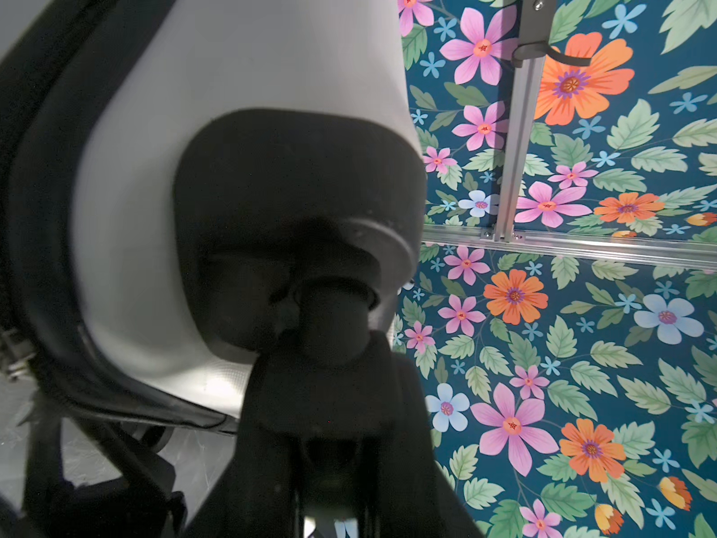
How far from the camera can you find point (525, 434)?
0.565 m

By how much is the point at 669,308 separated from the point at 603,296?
0.089 m

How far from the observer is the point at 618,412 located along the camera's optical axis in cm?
53.4

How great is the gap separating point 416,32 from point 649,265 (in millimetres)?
572

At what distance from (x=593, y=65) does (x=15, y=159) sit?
52.4 cm

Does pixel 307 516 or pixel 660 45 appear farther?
pixel 660 45

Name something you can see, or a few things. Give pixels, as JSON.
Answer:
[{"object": "wheel", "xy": [334, 325]}]

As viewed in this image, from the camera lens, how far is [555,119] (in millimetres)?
457

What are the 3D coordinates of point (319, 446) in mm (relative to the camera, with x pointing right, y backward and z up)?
(-8, -60, -34)

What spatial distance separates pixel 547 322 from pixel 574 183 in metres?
0.248

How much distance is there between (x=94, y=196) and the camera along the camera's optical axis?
0.068 metres

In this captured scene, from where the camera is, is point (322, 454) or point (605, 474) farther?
point (605, 474)

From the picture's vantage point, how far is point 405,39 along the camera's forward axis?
41.9 centimetres

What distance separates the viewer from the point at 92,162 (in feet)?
0.215

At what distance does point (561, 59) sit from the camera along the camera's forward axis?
381 millimetres

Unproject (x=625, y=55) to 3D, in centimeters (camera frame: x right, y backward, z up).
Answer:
(30.4, -36.8, 22.8)

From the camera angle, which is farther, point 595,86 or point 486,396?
point 486,396

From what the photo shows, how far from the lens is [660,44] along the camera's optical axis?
356 mm
